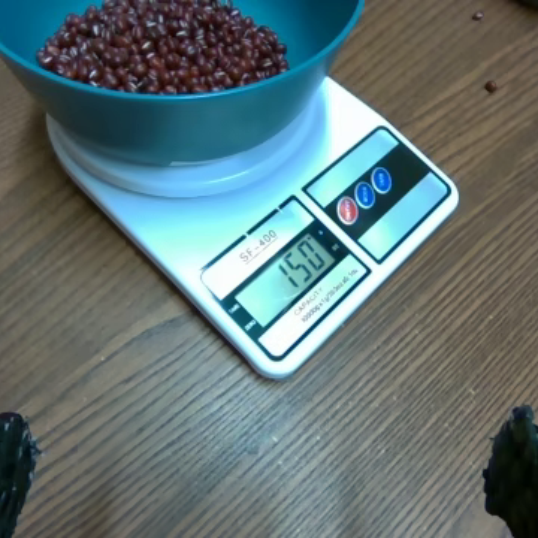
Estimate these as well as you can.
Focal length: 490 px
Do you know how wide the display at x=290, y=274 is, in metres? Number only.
0.020
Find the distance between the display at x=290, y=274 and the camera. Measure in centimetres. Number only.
23.3
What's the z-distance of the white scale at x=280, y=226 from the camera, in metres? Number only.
0.241
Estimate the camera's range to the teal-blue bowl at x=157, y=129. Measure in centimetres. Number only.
18.4
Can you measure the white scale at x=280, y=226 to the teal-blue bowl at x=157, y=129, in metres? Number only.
0.081
